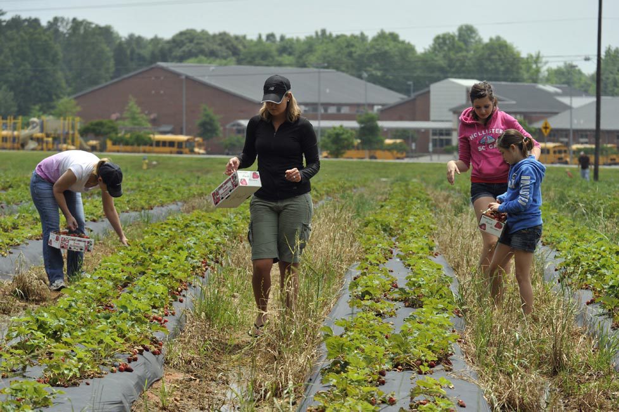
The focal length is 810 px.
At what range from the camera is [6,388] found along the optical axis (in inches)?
163

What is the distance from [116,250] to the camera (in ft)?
30.0

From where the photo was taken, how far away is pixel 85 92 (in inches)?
2827

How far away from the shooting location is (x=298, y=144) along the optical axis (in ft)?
20.7

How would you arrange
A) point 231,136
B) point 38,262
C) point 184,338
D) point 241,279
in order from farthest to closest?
point 231,136 > point 38,262 > point 241,279 > point 184,338

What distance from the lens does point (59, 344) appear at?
485 cm

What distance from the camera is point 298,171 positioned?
609 centimetres

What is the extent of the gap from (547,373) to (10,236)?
634cm

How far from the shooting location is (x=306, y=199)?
21.0 feet

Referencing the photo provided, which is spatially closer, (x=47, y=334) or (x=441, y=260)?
(x=47, y=334)

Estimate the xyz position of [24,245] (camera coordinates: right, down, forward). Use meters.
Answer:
(-3.32, 0.46, 9.42)

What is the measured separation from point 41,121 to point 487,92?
59375mm

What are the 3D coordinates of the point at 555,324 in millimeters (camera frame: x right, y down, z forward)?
(1709, 824, 5605)

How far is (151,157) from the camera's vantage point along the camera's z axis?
4569 cm

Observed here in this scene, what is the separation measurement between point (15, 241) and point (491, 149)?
18.0 feet

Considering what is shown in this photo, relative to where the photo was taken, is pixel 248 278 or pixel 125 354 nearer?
pixel 125 354

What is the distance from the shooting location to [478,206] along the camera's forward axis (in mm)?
6941

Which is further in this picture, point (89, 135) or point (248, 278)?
point (89, 135)

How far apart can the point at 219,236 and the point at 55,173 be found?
2312mm

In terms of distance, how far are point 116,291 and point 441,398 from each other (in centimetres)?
296

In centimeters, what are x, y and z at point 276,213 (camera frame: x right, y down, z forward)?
(-26, 6, 635)

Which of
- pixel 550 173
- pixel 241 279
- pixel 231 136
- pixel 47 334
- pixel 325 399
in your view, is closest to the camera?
pixel 325 399

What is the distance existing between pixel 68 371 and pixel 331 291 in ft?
9.93
